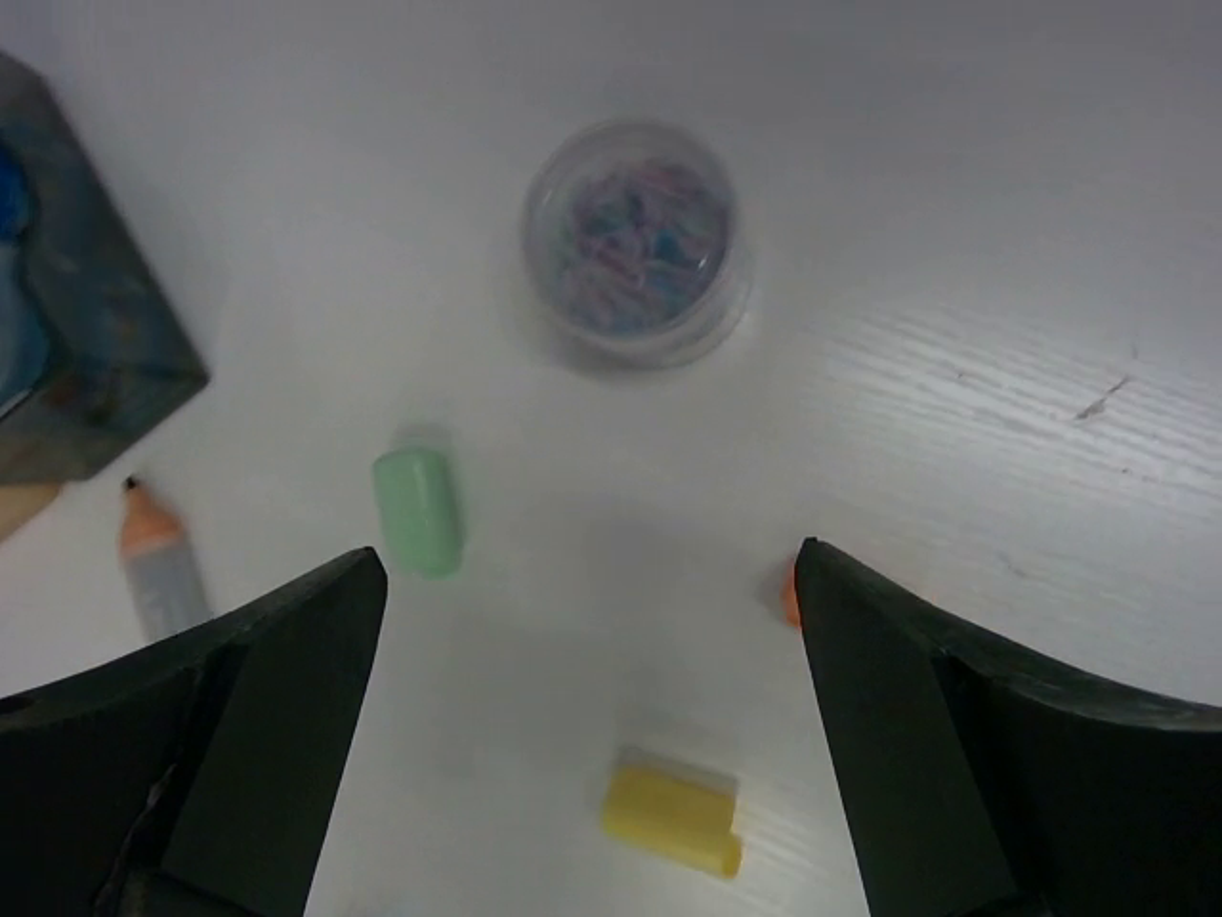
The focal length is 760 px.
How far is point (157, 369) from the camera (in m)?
0.259
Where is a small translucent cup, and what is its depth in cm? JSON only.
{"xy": [632, 239], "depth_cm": 20.1}
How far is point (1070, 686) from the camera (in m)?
0.077
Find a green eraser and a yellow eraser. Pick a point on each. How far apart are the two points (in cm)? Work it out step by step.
Green eraser: at (419, 511), depth ≈ 24.9 cm
Yellow eraser: at (669, 814), depth ≈ 23.0 cm
Difference in the image plane ≈ 12.3 cm
Depth difference = 24.9 - 23.0 = 1.9 cm
Straight-line distance = sqrt(difference in the image plane^2 + depth difference^2) = sqrt(12.3^2 + 1.9^2) = 12.4 cm
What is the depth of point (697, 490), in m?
0.244
